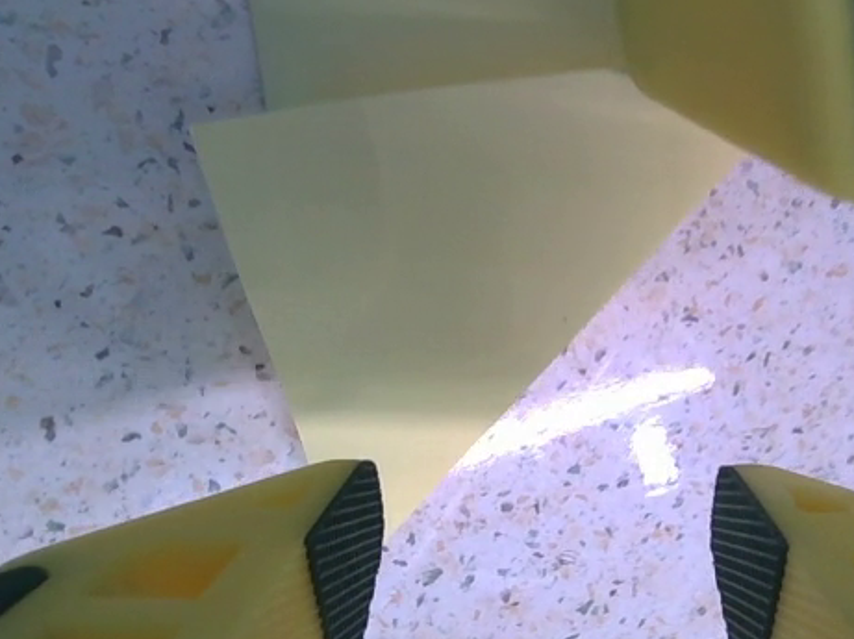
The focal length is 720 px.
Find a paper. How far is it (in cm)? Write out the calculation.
Location: (428, 238)
Endpoints: (312, 107), (565, 344)
Size in the image = √((565 − 312)² + (344 − 107)²) = 347 px
True size ≈ 6.9 cm
Depth = focal length × true size / size in the image = 720 × 6.9 / 347 = 14.3 cm
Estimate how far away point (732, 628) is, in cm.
8.6
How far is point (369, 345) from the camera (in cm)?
13.9
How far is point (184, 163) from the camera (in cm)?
12.5
